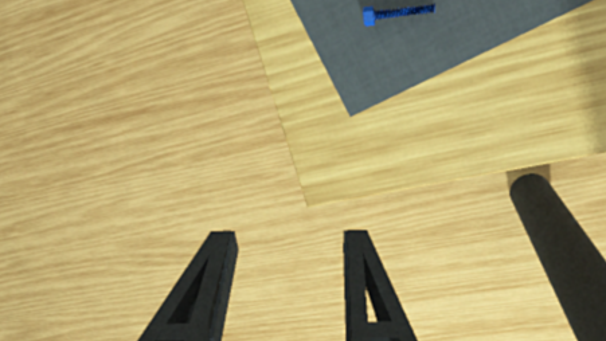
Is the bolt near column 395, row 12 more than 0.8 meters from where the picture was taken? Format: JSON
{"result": false}
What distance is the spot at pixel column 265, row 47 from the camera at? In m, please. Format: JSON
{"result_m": 0.391}
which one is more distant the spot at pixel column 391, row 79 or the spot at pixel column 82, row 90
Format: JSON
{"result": "spot at pixel column 82, row 90"}
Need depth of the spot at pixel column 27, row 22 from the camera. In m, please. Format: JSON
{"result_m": 1.142}
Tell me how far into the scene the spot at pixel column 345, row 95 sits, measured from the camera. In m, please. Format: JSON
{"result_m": 0.388}
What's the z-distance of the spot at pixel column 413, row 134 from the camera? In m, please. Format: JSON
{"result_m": 0.385}
